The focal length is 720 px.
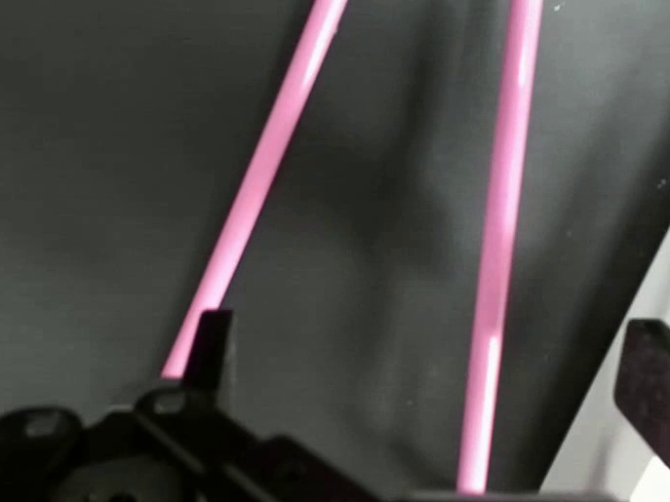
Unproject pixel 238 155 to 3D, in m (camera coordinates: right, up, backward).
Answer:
(-0.026, 0.026, -0.190)

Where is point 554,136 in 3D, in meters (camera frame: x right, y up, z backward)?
(0.059, 0.031, -0.197)

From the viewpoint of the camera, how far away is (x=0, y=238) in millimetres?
191

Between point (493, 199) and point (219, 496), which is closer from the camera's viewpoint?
point (219, 496)

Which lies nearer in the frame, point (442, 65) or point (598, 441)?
point (442, 65)

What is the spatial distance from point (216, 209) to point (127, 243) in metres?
0.027

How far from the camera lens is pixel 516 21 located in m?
0.174

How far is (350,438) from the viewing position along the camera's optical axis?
8.74 inches

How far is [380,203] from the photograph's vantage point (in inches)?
7.80

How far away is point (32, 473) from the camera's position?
0.310ft

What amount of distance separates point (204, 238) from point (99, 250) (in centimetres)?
2.9

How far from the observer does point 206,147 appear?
189 millimetres

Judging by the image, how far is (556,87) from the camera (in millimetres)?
193

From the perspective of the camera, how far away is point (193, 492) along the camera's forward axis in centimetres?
10.1

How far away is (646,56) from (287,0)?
95 millimetres

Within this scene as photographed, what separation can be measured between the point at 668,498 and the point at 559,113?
0.371ft

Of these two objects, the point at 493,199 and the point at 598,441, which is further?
the point at 598,441
